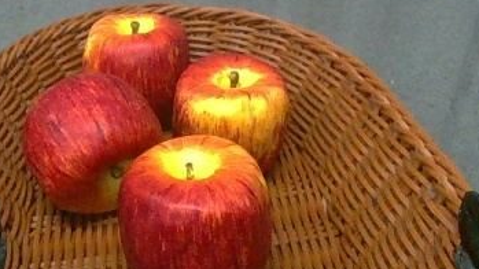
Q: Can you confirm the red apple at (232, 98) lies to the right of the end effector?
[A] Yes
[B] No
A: A
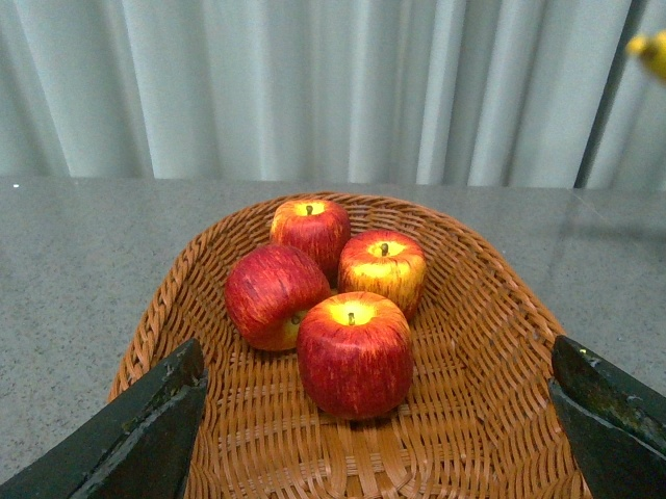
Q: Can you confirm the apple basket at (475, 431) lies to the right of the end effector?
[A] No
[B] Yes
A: B
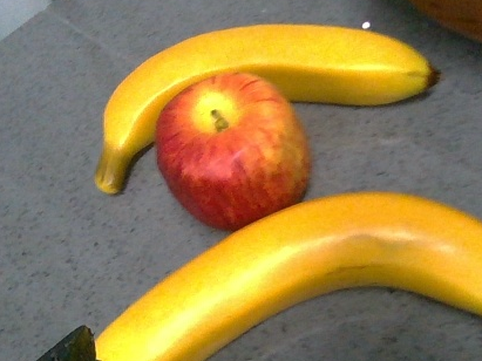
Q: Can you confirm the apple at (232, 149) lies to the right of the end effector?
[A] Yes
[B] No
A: B
